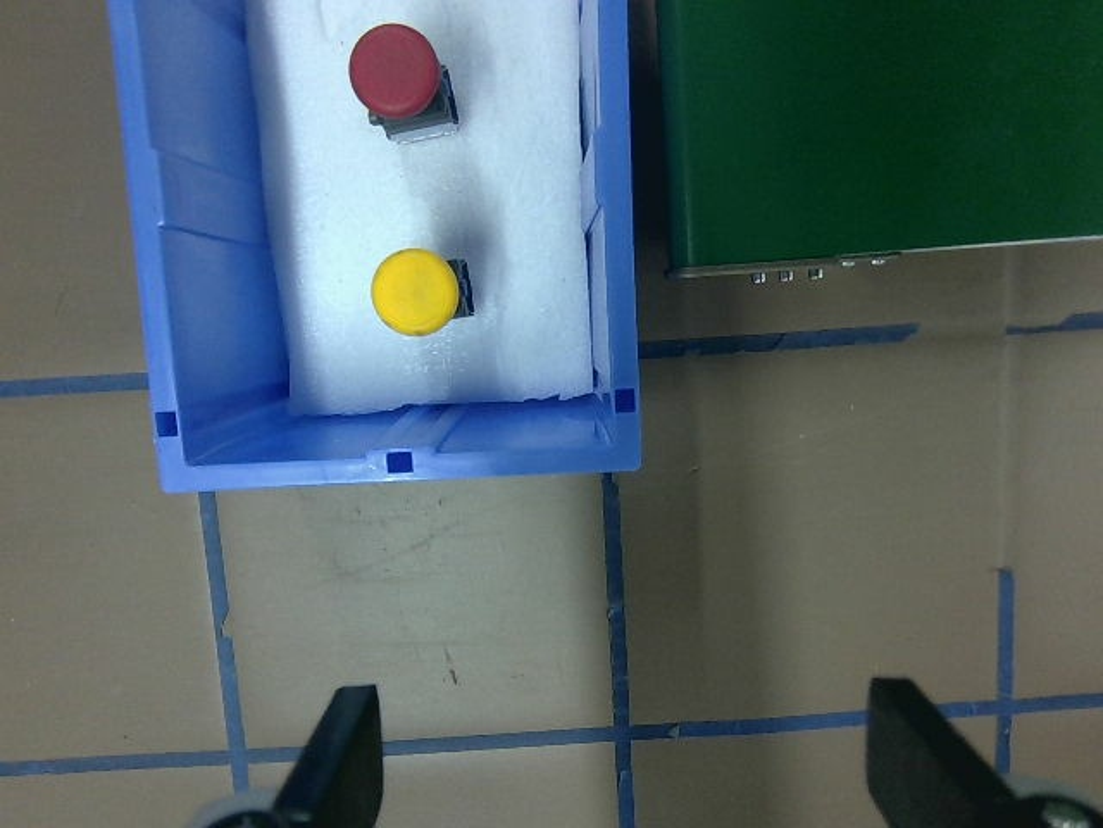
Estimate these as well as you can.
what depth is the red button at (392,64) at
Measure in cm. It's 34.9cm away.
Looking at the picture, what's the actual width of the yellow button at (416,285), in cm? I'd estimate 3.8cm.
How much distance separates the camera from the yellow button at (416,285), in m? 0.354m, roughly.
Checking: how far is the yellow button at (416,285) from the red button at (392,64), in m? Around 0.097m.
